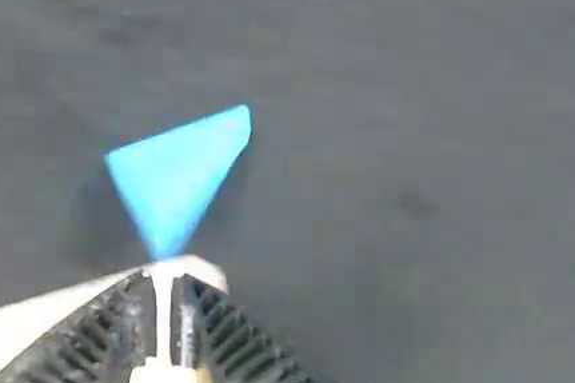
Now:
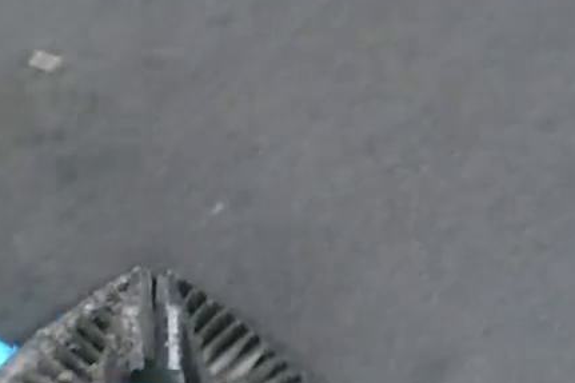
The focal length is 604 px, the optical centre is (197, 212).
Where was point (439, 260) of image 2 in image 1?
[407, 106]
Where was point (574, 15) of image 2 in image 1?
out of view
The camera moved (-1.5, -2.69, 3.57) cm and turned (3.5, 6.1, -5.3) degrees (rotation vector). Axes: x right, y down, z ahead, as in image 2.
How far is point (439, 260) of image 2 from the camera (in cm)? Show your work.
Same point in image 1: (407, 106)
Lens distortion: small
Corrected for the turn = (407, 106) rotated by (-3.5, -6.1, 5.3) degrees = (343, 162)
Shift in y = 162 - 260 = -98 px
Pixels from centre = 162 - 212 = -50 px
Depth = (focal length · move down - pixels from centre · move ahead) / shift = (604 · (-2.69) - (-50) · 3.57) / (-98) = (-1624.76 - (-178.5)) / (-98) = -1446.26 / (-98) = 14.8 cm
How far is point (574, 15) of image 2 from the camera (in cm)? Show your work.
Same point in image 1: out of view, so can't triangulate
Depth ≈ 14.5 cm
